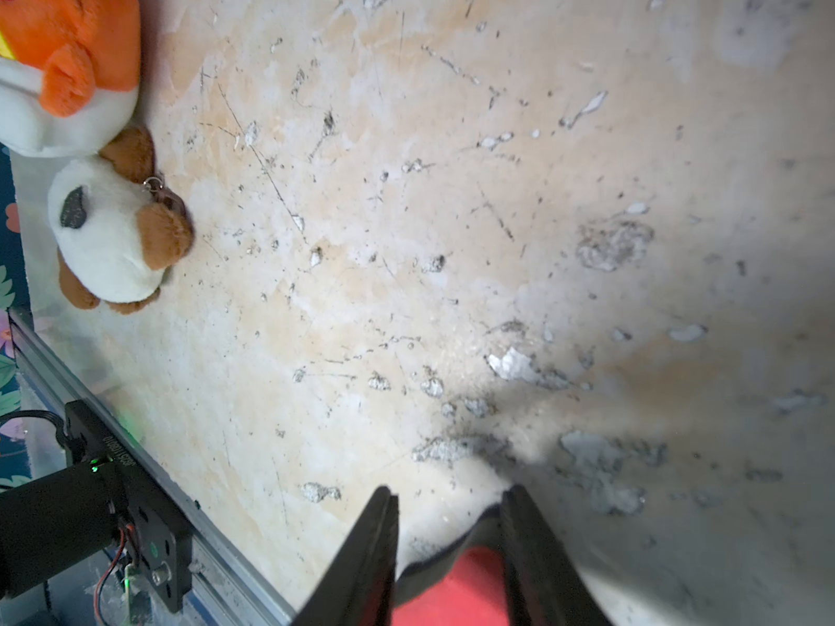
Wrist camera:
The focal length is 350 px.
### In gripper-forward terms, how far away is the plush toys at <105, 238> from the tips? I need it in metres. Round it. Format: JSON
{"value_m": 0.10}

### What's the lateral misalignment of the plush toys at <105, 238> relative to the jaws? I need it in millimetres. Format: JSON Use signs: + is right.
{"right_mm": -167}

